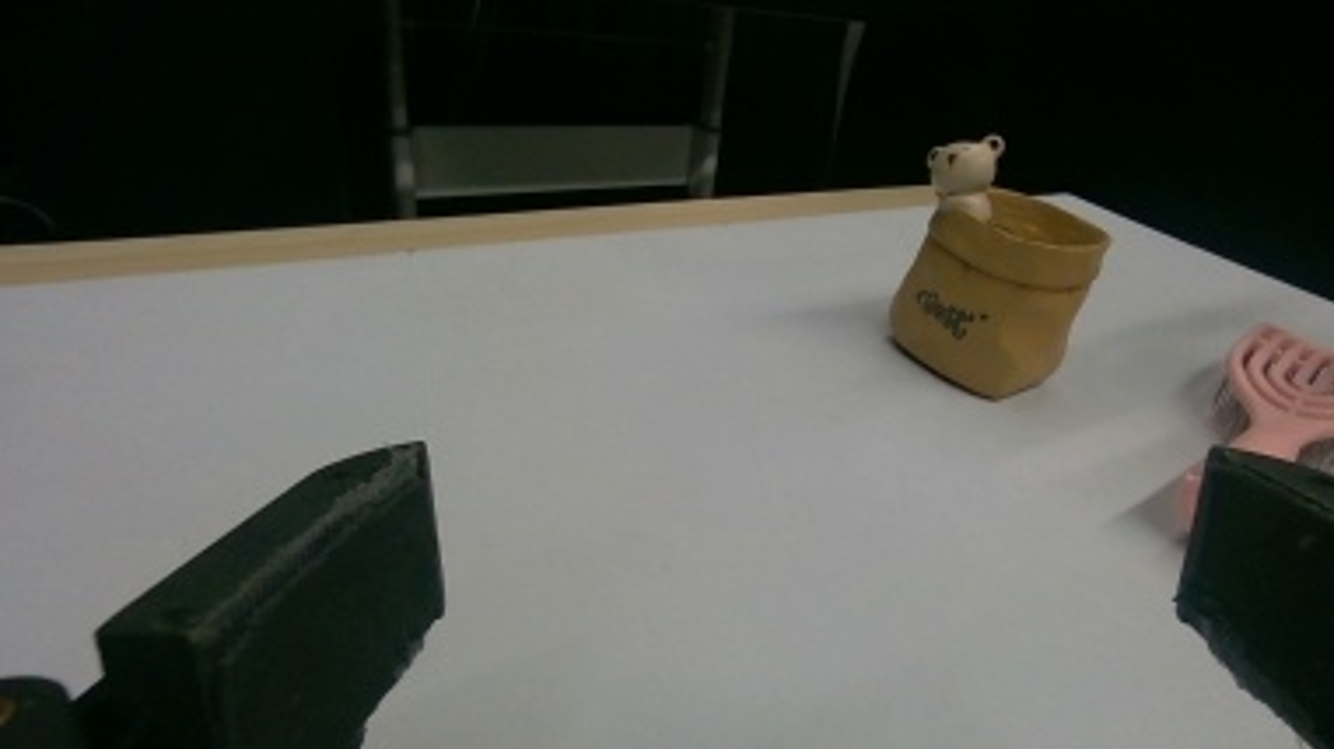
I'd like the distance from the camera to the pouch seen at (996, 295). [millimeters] 331
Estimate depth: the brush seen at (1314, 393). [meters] 0.347
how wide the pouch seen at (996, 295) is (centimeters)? 7.6
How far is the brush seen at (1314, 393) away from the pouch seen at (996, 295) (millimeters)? 159
